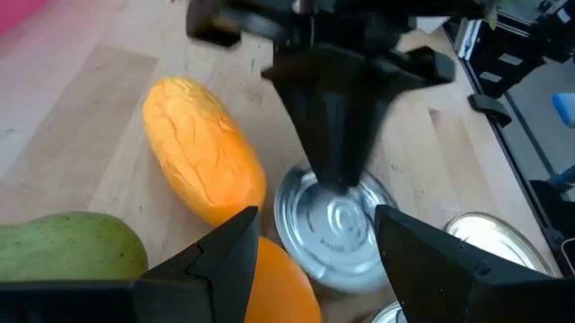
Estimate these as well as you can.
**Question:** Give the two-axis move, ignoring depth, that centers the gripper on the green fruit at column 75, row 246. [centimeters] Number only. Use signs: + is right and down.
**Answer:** (-8.2, 0.3)

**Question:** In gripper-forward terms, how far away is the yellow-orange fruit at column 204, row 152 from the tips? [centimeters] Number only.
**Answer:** 4.5

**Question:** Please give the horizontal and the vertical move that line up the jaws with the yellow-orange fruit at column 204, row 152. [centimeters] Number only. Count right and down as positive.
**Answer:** (-5.4, -1.0)

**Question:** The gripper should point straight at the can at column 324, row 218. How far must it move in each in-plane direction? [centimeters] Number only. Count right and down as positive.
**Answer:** (1.0, 3.0)

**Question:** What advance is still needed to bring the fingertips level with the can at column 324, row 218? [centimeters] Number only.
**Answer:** 5.0

